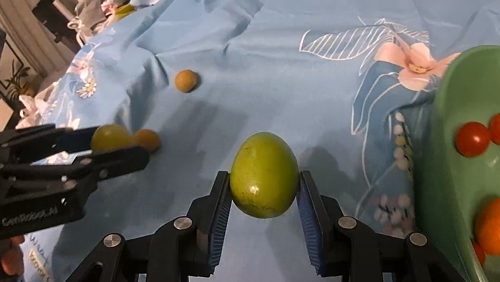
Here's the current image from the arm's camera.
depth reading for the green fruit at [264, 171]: 4 inches.
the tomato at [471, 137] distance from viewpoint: 5 inches.
